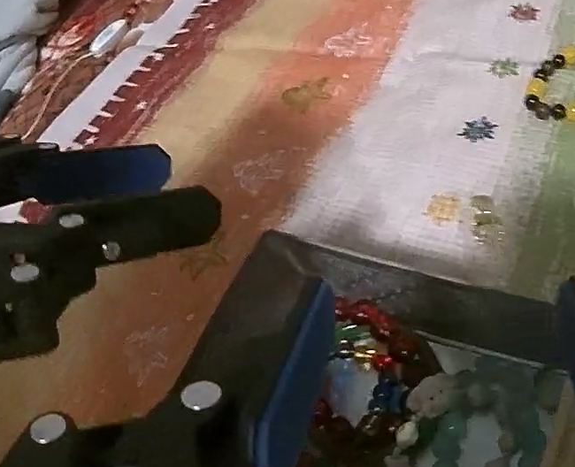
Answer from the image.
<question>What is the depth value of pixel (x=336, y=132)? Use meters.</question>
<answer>Pixel (x=336, y=132) sits 0.354 meters from the camera.</answer>
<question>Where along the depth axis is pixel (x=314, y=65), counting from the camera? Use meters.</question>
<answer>The distance between the lens and pixel (x=314, y=65) is 0.404 meters.</answer>
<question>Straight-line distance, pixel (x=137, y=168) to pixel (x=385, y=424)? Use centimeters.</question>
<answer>As the crow flies, pixel (x=137, y=168) to pixel (x=385, y=424) is 14.8 centimeters.</answer>
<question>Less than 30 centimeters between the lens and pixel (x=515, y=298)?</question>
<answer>Yes.</answer>
